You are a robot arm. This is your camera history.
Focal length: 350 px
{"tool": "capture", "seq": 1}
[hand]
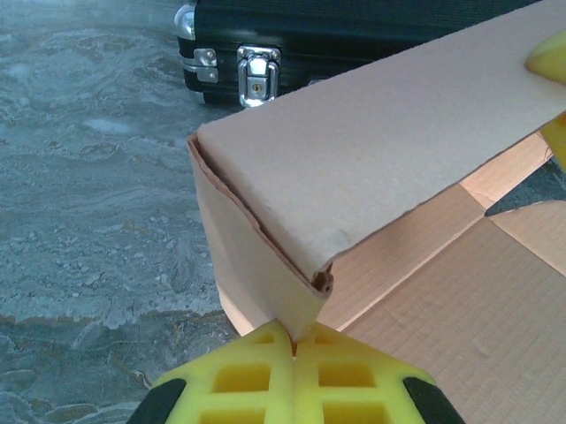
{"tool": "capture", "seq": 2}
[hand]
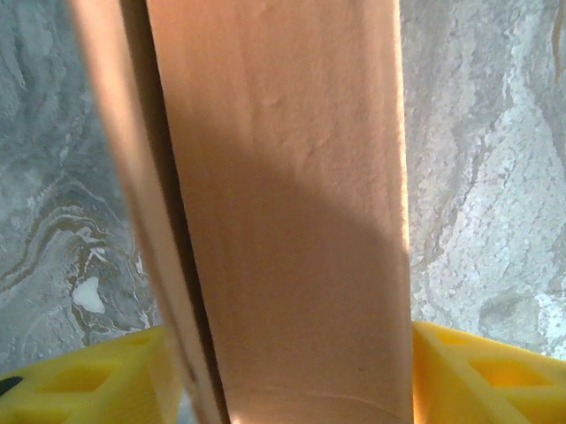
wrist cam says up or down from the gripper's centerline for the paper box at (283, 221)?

Up.

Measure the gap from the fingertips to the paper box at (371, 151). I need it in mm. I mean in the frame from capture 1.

56 millimeters.

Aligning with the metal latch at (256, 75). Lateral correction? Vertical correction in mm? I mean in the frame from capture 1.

Left 23 millimeters; up 56 millimeters.

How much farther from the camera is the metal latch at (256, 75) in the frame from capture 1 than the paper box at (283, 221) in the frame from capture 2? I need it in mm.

149 millimeters.

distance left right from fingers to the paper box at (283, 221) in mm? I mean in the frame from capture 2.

Left 2 millimeters.

